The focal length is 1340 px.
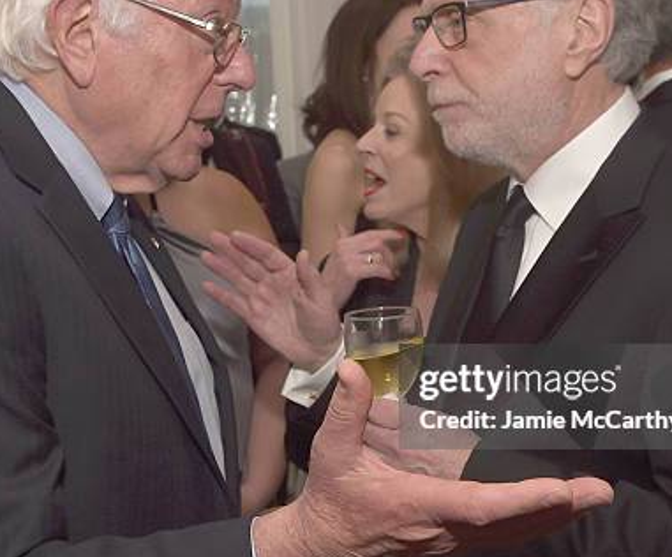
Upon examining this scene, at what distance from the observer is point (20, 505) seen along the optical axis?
4.01ft

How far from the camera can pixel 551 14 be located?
6.05 feet

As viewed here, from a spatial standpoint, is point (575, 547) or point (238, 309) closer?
point (575, 547)

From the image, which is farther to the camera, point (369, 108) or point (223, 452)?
point (369, 108)

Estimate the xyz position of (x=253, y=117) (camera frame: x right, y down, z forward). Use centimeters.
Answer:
(-39, -77, 636)

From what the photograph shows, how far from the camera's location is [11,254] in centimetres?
133

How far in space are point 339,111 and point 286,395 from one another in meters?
1.60

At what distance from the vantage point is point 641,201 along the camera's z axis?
1.69 m

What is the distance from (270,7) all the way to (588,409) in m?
4.93

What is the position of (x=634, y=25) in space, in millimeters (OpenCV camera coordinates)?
(417, -354, 1881)

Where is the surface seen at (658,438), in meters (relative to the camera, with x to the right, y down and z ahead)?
(0.37, 0.18, 1.57)

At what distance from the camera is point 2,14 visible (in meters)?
1.52

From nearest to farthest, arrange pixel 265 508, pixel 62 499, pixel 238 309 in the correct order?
pixel 62 499
pixel 238 309
pixel 265 508

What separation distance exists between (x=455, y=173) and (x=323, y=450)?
5.26ft

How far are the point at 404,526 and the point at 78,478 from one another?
424 mm

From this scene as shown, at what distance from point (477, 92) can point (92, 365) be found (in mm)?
767

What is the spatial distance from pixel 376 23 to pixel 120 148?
2186 mm

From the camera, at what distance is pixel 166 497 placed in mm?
1464

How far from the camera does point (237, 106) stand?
6262 millimetres

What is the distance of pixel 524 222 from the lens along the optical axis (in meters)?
1.89

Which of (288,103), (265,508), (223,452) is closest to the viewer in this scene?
(223,452)

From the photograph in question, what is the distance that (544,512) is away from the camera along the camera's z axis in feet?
3.60

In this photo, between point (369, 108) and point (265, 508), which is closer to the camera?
point (265, 508)
